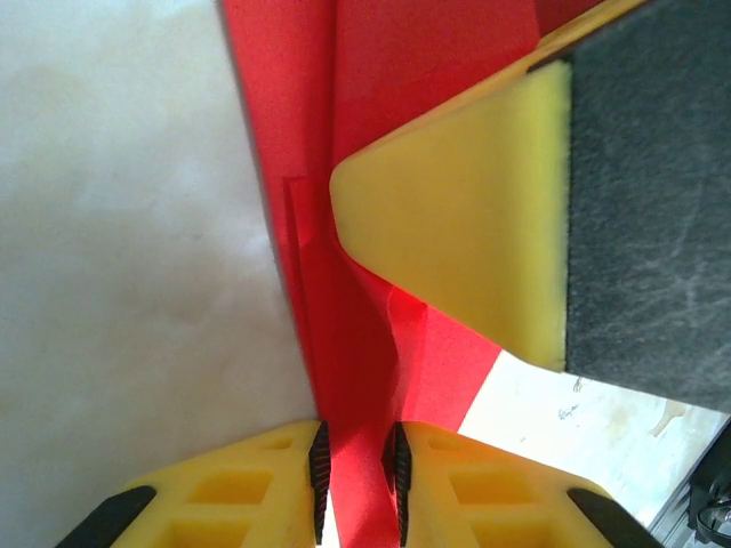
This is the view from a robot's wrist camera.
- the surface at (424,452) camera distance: 3.0 inches.
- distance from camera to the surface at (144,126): 2.4 inches.
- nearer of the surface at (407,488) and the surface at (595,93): The surface at (595,93).
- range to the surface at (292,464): 2.8 inches.
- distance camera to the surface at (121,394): 2.7 inches.
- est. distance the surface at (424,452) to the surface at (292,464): 0.9 inches.
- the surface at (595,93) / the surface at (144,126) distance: 2.2 inches.
